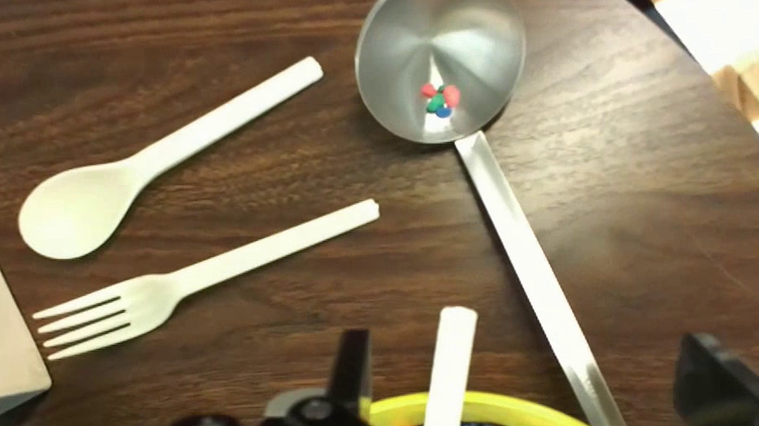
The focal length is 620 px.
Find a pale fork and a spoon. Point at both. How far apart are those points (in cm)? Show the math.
Pale fork: pixel (121, 310), depth ≈ 27.1 cm
Spoon: pixel (76, 207), depth ≈ 26.9 cm
Gap in the image plane ≈ 4.8 cm
Depth gap = 27.1 − 26.9 = 0.2 cm
Total distance = √(gap in the image plane² + depth gap²) = √(4.8² + 0.2²) = 4.8 cm
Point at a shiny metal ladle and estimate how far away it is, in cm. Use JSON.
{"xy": [441, 34], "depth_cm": 23.6}
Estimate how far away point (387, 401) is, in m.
0.20
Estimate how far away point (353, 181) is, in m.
0.27
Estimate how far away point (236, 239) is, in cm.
27.1
